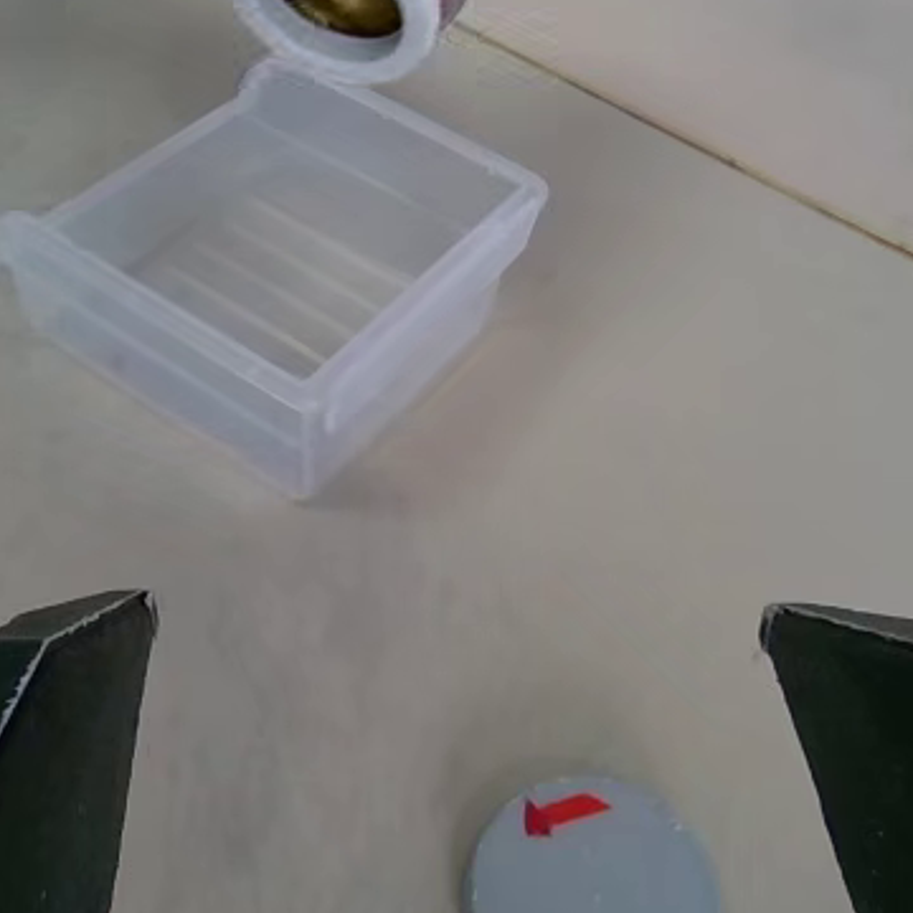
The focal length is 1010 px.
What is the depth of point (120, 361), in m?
0.249
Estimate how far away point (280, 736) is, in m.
0.211
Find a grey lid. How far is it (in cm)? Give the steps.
Pixel: (589, 891)
Endpoints: (465, 911), (718, 911)
Apparent size = 718 - 465 = 253 px
Real size ≈ 5.0 cm
Depth = focal length * real size / apparent size = 1010 * 5.0 / 253 = 20.0 cm
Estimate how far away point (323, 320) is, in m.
0.277
